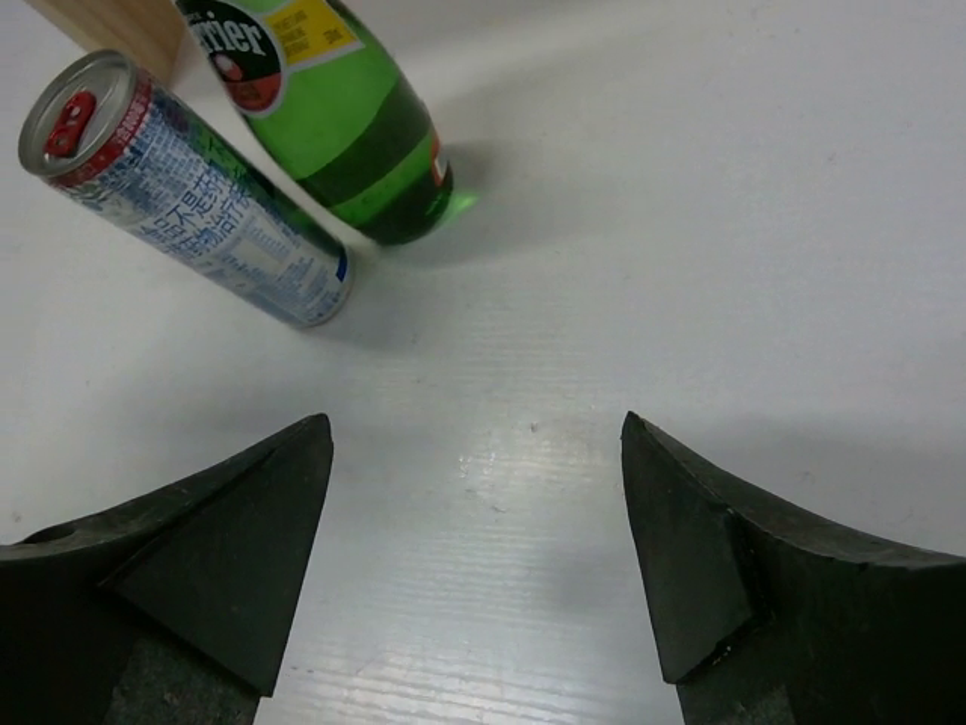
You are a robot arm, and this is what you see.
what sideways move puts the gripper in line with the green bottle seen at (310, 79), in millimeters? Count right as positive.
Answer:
-64
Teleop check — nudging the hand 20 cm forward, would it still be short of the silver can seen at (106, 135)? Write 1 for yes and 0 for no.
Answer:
0
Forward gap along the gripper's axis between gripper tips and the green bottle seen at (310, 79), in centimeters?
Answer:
13.6
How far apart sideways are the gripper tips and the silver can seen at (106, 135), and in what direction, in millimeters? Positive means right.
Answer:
-122
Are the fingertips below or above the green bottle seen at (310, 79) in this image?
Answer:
below
